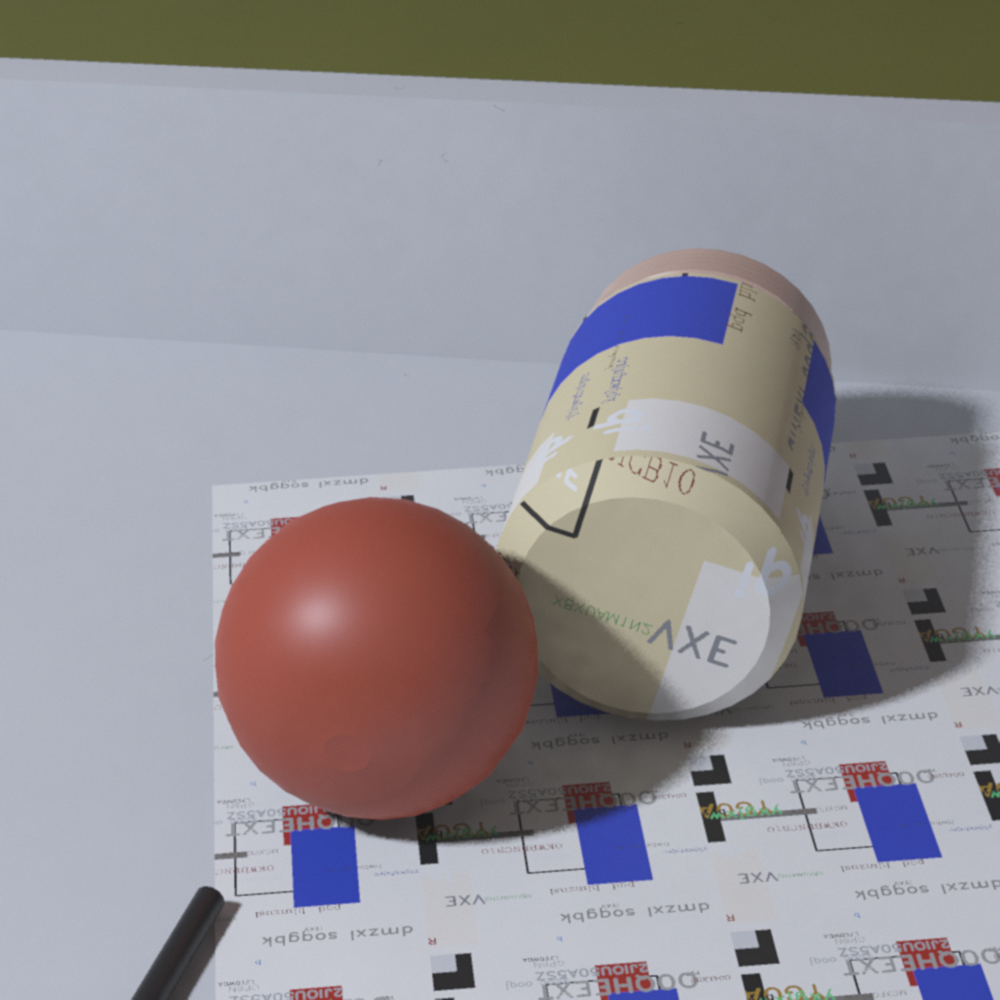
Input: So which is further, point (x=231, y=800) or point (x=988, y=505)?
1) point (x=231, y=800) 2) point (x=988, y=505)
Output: 2
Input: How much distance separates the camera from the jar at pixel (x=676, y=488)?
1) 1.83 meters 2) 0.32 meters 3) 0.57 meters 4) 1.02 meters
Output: 3
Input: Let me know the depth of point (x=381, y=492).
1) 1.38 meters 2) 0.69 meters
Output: 2
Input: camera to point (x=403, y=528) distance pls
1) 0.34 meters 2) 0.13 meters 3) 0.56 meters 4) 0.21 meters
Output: 3
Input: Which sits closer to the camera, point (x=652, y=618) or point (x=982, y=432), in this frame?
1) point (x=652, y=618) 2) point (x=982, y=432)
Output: 1
